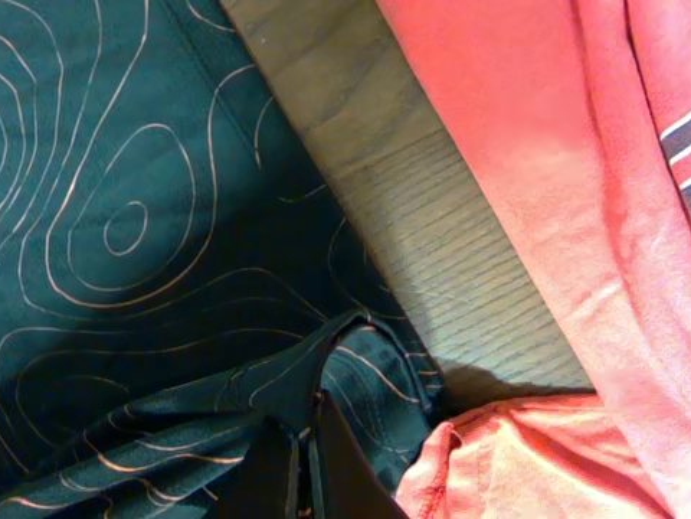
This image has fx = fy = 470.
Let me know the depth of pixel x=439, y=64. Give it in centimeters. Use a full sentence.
The range from the camera to pixel x=439, y=64 is 17.3cm.
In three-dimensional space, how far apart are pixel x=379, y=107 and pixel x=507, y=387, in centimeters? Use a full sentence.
The 3D distance between pixel x=379, y=107 and pixel x=507, y=387 comes to 12.3cm.
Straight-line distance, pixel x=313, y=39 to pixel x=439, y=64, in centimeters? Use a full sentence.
From pixel x=313, y=39 to pixel x=439, y=64 it is 4.8cm.
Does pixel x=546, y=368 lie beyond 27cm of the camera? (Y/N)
N.
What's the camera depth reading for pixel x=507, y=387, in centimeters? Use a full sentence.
The estimated depth of pixel x=507, y=387 from the camera is 19.6cm.
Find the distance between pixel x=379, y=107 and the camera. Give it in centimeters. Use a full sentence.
Seen from the camera, pixel x=379, y=107 lies at a depth of 17.9cm.
